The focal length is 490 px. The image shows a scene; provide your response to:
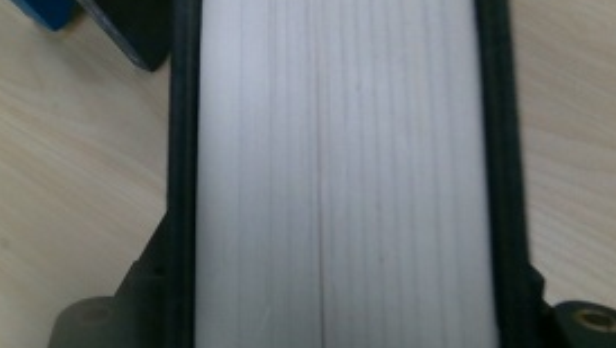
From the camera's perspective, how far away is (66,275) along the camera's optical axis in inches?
10.28

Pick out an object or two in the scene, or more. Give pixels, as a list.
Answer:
- page block (333, 160)

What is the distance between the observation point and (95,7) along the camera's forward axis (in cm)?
21.4

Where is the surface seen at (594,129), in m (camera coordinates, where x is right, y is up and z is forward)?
(0.151, 0.023, 0.272)

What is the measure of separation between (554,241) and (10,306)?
0.297 meters

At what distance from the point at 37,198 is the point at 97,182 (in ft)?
0.122

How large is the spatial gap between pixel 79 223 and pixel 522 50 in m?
0.264

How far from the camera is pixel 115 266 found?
0.262m

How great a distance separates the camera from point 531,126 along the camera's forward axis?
272 mm

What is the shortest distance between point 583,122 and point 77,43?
0.944 feet

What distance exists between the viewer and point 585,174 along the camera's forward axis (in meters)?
0.267

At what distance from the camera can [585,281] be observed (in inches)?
10.11

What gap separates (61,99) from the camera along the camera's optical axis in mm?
280

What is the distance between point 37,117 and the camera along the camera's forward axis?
0.913ft

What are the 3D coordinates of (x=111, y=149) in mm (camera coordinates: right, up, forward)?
(-113, 14, 274)
